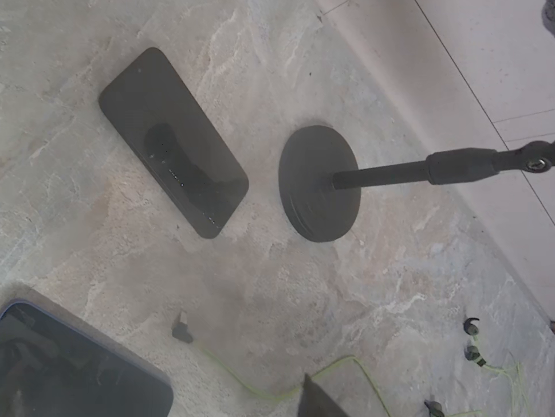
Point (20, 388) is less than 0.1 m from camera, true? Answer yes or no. No
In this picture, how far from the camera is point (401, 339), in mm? 520 mm
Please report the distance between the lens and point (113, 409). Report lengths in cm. 25.1 cm
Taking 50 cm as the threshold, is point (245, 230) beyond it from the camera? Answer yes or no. No
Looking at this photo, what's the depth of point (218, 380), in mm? 324 mm
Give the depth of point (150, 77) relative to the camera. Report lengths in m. 0.278 m
